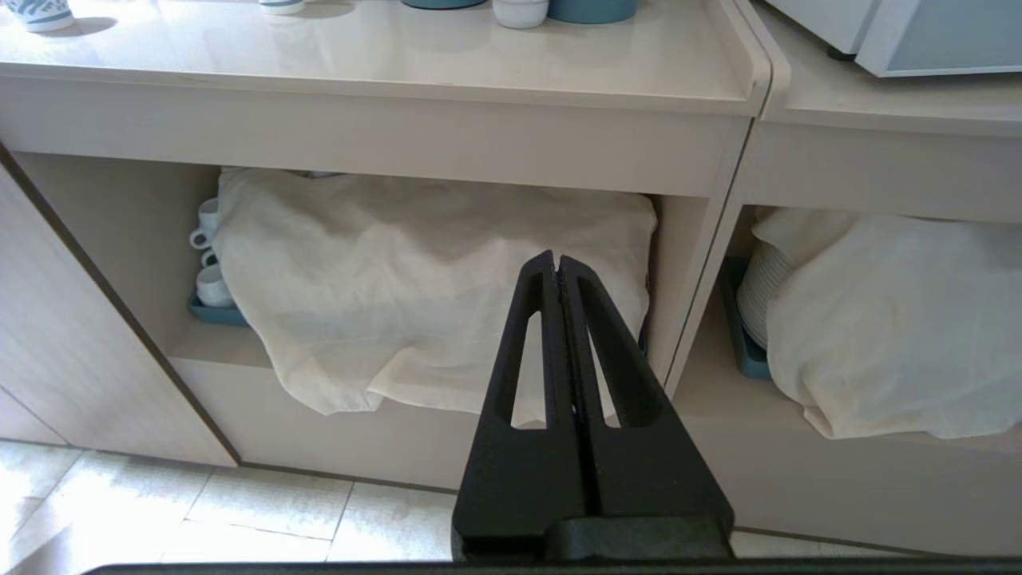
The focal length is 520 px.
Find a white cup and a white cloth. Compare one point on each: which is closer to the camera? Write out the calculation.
White cup: pixel (211, 286), depth: about 89.1 cm
White cloth: pixel (370, 260), depth: about 79.6 cm
Depths: 79.6 < 89.1
Closer: white cloth
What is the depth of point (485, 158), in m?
0.525
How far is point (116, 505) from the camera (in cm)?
110.4
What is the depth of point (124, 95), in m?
0.525
